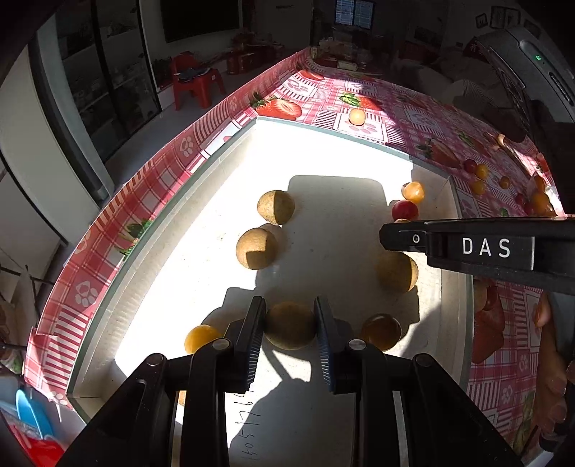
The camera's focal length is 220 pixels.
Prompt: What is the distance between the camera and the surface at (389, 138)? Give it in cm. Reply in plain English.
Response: The estimated depth of the surface at (389, 138) from the camera is 25.7cm.

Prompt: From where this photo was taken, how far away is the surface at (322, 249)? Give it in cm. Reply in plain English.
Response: The depth of the surface at (322, 249) is 15.3cm.

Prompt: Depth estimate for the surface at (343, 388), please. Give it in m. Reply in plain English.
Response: The camera sees the surface at (343, 388) at a depth of 0.062m.

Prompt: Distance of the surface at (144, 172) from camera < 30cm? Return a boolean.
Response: true

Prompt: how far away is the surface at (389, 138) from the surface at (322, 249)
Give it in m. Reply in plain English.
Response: Measured in 3D, the distance from the surface at (322, 249) to the surface at (389, 138) is 0.215m.

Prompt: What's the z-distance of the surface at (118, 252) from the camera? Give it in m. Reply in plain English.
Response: The depth of the surface at (118, 252) is 0.125m.

